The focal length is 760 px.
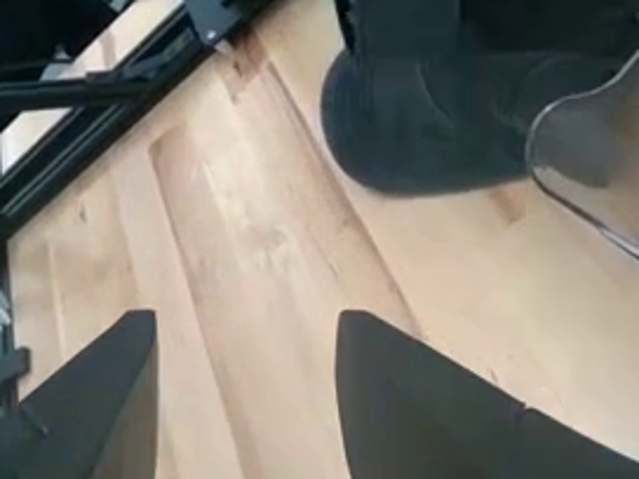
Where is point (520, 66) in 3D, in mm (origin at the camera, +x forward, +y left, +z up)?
(436, -106, 94)

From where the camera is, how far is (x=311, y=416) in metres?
0.462

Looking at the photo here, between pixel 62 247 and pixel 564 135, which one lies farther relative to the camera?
pixel 62 247

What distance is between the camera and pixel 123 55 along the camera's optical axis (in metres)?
0.771

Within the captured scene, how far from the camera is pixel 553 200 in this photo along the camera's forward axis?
1.439 ft

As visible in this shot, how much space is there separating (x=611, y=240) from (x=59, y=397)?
1.241ft

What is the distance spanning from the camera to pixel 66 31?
3.285ft

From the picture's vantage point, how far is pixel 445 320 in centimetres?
44.3

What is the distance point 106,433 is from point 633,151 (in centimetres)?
40.7

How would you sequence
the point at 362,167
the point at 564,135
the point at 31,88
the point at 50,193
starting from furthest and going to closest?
the point at 50,193, the point at 31,88, the point at 362,167, the point at 564,135

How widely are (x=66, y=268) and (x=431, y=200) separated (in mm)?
356

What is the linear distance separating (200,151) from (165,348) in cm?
17.6

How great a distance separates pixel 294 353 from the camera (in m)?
0.489

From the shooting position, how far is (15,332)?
67.6 cm

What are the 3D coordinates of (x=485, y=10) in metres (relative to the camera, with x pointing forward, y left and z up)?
(0.470, -0.096, 0.136)

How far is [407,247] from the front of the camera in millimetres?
478

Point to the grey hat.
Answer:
[468, 45]

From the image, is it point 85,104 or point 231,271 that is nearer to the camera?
point 231,271
